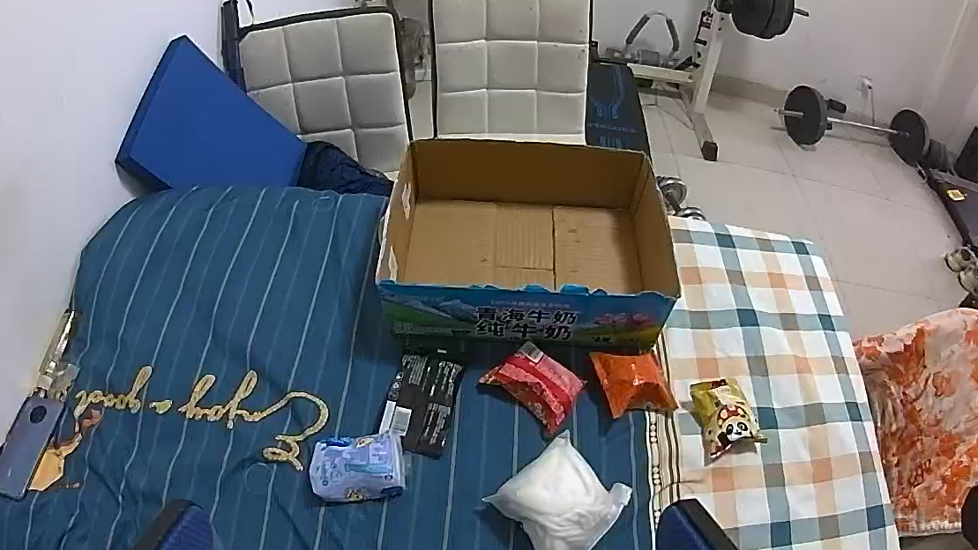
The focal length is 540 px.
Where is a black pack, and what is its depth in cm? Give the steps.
Position in the image: (422, 402)
Edges: (390, 391), (453, 406)
Span in the image = sqrt((453 - 390)^2 + (406 - 391)^2) = 65 px
True span ≈ 7.2 cm
Depth = focal length * true span / span in the image = 540 * 7.2 / 65 = 59.8 cm
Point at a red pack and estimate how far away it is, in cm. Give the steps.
Position in the image: (534, 384)
Edges: (504, 360), (572, 412)
Span in the image = sqrt((572 - 504)^2 + (412 - 360)^2) = 86 px
True span ≈ 9.5 cm
Depth = focal length * true span / span in the image = 540 * 9.5 / 86 = 59.7 cm
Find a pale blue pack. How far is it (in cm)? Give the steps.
Position in the image: (358, 471)
Edges: (309, 475), (403, 463)
Span in the image = sqrt((403 - 309)^2 + (475 - 463)^2) = 95 px
True span ≈ 9.7 cm
Depth = focal length * true span / span in the image = 540 * 9.7 / 95 = 55.1 cm
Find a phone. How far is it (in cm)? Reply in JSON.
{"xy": [26, 445], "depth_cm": 56.2}
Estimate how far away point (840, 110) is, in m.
2.017
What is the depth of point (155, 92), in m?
0.793
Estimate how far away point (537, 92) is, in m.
1.278
